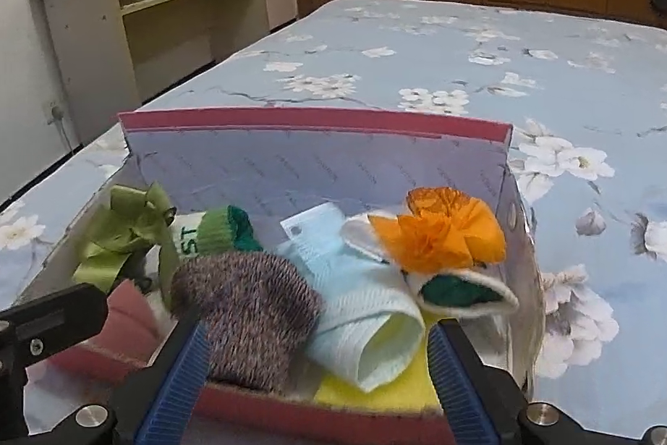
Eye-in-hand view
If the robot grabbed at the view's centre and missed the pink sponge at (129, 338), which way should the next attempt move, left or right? left
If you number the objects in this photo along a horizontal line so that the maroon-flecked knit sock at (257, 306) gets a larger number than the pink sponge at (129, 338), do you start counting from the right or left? left
